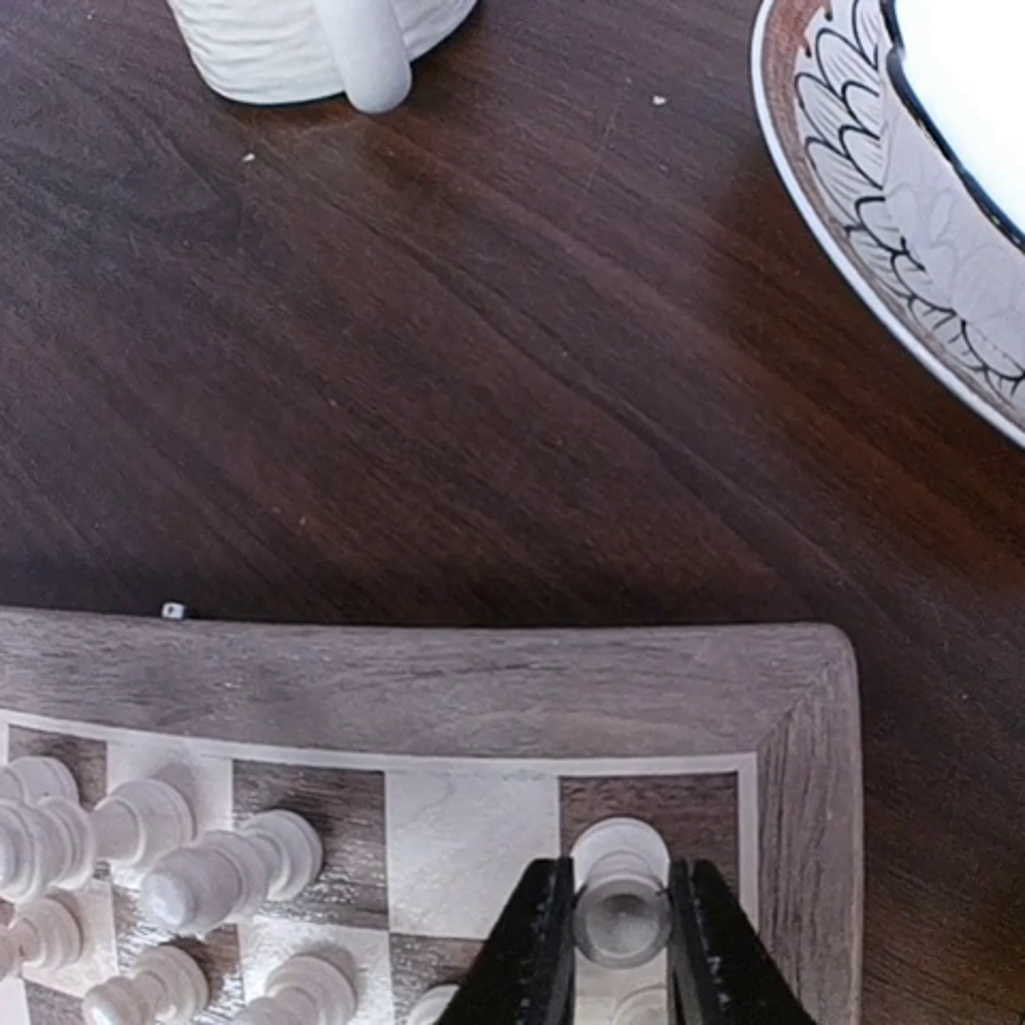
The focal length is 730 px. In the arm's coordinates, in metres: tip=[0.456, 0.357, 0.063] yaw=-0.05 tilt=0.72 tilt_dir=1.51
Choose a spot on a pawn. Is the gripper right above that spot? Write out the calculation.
Pawn: pixel (206, 885)
Going straight down, the gripper lands at: (620, 894)
Error right in the picture ≈ -0.055 m
Error up in the picture ≈ 0.000 m
Picture right, in the arm's axes = (cos(yaw), sin(yaw)) = (cos(-0.05), sin(-0.05)) = (0.999, -0.050)
Picture up, in the arm's axes = (-sin(yaw), cos(yaw)) = (0.050, 0.999)
Move = error right × picture right + error up × picture up = -0.055 × (0.999, -0.050) + 0.000 × (0.050, 0.999) = (-0.055, 0.003) m
Goal = tip + move = (0.456, 0.357) + (-0.055, 0.003) = (0.401, 0.360) m
Length of the move = √((-0.055)² + 0.003²) = 0.055 m
Lined up (within 0.02 m)? 0.055 ≥ 0.02, so no
